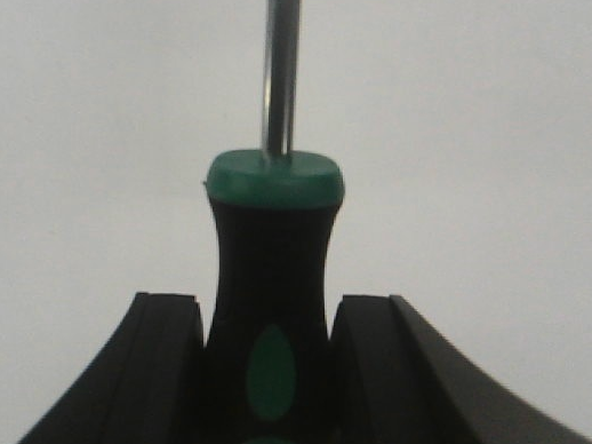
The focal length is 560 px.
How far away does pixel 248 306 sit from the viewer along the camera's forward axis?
4.23 inches

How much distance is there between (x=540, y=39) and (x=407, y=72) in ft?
0.173

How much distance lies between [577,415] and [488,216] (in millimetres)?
88

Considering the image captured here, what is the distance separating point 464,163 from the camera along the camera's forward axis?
23.3cm

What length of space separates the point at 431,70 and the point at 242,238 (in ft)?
0.531

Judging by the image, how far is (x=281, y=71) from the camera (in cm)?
12.2

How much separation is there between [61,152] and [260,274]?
0.175 metres

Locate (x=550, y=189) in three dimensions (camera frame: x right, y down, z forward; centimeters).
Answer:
(10.2, -1.3, 23.3)

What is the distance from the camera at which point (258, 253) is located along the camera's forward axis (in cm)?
9.6

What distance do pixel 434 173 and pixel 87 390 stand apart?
182 millimetres

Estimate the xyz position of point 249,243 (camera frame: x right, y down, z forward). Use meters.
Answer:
(-0.008, 0.004, 0.096)

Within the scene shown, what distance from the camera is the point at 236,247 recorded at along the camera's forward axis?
0.318ft

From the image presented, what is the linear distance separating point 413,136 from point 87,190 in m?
0.140

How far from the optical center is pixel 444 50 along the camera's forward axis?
0.229 meters

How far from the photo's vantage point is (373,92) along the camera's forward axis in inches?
9.13

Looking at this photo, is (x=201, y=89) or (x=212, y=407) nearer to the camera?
(x=212, y=407)

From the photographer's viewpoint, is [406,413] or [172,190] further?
[172,190]

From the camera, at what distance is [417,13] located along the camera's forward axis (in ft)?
0.746

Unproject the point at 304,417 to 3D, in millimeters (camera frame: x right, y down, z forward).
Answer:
(1, 29, 88)

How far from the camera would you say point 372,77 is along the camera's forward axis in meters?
0.231

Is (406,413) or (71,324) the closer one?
(406,413)
